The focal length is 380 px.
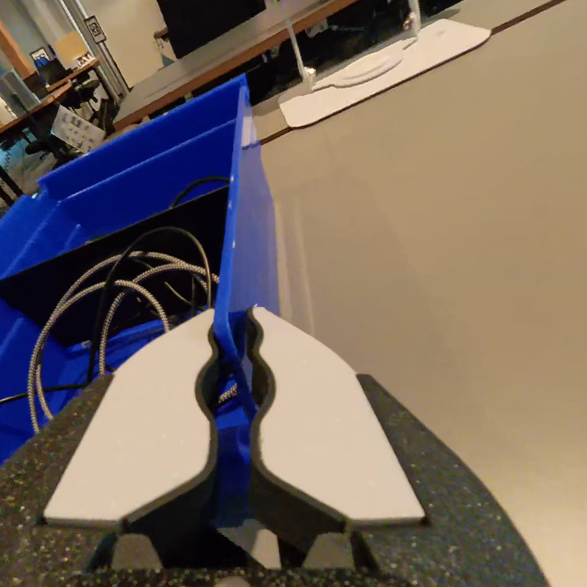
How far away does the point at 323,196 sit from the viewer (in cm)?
35.2

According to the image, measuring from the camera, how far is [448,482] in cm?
7.2

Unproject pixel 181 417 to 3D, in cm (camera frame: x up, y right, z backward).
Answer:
(-2.8, -2.5, -7.8)

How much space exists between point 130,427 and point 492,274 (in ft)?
0.689

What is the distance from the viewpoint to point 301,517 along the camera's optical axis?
2.50 inches

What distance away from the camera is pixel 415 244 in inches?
10.44

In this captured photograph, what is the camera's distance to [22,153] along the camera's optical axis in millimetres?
4774

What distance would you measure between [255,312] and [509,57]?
429mm

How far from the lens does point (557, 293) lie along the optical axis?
0.206m

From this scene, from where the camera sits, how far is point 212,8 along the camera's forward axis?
2.548 metres

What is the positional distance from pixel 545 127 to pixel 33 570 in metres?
0.376

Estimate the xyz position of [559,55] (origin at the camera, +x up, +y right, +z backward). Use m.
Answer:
(0.194, 0.217, -0.393)

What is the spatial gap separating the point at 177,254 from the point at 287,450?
7.81 inches

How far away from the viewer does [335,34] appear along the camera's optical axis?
5.313 feet

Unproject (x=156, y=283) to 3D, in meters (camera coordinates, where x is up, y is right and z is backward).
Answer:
(0.005, -0.096, -0.253)

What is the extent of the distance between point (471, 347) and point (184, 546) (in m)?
0.162

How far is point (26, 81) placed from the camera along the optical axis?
4084 mm
